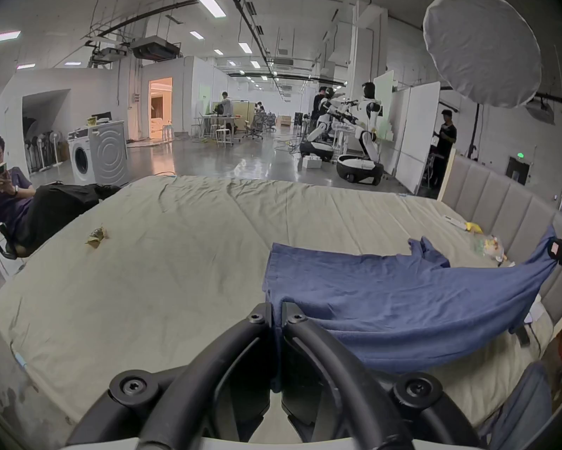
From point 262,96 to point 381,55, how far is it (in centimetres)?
415.9

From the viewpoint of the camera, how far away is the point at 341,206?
0.865 meters

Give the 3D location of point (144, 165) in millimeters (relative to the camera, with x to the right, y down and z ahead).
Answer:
(-2744, -1181, 3332)

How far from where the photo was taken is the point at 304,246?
23.08 inches

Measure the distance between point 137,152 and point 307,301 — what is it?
6032 mm

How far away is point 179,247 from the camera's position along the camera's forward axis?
520 mm

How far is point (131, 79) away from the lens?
4257 mm

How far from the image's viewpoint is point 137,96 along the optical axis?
4798mm

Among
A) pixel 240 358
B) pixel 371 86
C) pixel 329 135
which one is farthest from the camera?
pixel 329 135

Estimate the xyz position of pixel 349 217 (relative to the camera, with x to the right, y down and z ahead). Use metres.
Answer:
(0.273, -0.028, 0.778)

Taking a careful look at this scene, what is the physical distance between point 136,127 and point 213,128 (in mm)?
3053

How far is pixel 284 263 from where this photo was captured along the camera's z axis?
19.66 inches

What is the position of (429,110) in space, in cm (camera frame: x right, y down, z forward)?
(216.3, -162.3, 205.7)

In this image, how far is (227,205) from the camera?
2.545 ft

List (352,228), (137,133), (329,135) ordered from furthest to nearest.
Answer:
1. (137,133)
2. (329,135)
3. (352,228)

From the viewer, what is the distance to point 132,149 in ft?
15.268

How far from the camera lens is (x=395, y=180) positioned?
10.737 ft

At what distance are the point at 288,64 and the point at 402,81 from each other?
428.0cm

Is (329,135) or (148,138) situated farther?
(148,138)

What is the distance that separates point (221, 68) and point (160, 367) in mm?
8297

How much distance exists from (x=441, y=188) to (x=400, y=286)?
114.7 cm

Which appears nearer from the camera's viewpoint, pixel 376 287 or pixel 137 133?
pixel 376 287

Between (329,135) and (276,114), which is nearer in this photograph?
(329,135)
